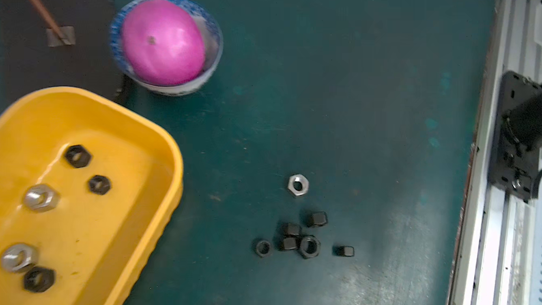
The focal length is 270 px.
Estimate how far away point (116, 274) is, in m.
0.28
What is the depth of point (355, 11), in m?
0.43
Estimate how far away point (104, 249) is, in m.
0.28
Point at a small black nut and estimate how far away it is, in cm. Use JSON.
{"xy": [100, 184], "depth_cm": 29.4}
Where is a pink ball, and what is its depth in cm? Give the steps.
Location: (162, 42)
Opposite edges: (124, 54), (199, 31)
Size in pixels = √((199 − 124)² + (54 − 31)²) = 78 px
Real size ≈ 7.7 cm
Distance from the camera = focal length × real size / size in pixels = 270 × 7.7 / 78 = 26.7 cm
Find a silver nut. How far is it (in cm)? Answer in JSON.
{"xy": [41, 197], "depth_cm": 27.8}
